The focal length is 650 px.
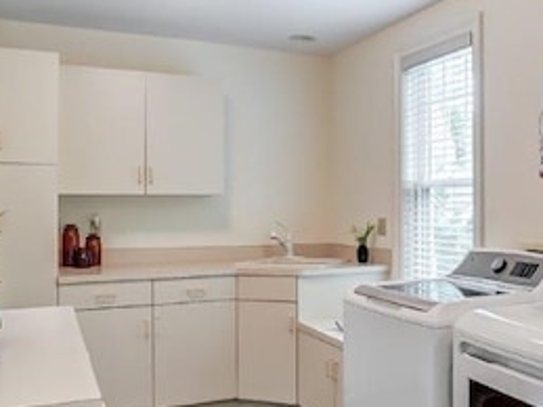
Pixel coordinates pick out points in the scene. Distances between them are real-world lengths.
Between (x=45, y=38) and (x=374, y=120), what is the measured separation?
204cm

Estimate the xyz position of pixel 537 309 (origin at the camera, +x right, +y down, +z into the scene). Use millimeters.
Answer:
(837, 334, 1927)

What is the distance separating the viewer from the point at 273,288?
3908 millimetres

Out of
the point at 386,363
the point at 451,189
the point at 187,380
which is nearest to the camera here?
the point at 386,363

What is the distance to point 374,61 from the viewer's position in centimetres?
409

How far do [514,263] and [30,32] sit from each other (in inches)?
125

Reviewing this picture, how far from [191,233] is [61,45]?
1.39 meters

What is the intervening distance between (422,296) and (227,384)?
2.06 m

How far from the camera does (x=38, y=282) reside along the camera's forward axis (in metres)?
3.75

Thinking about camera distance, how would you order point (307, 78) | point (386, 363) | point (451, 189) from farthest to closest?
point (307, 78), point (451, 189), point (386, 363)

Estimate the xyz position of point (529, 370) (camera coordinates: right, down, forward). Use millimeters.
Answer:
(689, 447, 1638)

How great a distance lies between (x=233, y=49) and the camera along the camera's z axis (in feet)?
15.1

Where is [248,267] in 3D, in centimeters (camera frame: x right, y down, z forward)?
(-12, 39, 402)

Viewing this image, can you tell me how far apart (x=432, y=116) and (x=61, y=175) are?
217 centimetres

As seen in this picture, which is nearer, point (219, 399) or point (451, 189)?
point (451, 189)

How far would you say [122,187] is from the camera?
13.6ft

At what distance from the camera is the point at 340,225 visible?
15.0 feet

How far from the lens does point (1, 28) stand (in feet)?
13.6

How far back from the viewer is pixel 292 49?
15.1 feet

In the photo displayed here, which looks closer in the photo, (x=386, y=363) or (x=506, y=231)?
(x=386, y=363)

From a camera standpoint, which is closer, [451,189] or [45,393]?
[45,393]

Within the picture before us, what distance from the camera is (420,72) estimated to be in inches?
142

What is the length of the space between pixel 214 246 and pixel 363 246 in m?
1.06
